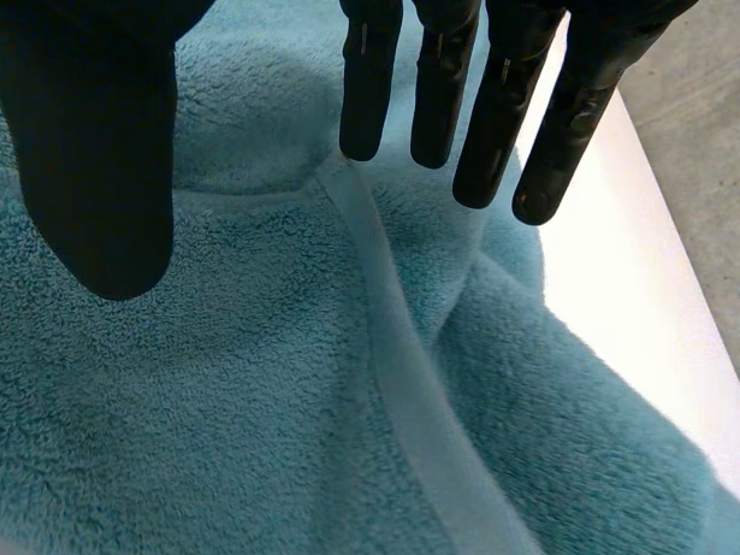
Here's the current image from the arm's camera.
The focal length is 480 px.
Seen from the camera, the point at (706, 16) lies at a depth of 53 cm.
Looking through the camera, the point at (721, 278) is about 52 cm away.
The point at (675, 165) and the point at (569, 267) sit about 30 cm from each other.
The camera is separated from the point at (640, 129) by 58 cm.
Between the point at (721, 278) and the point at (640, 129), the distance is 20 cm.
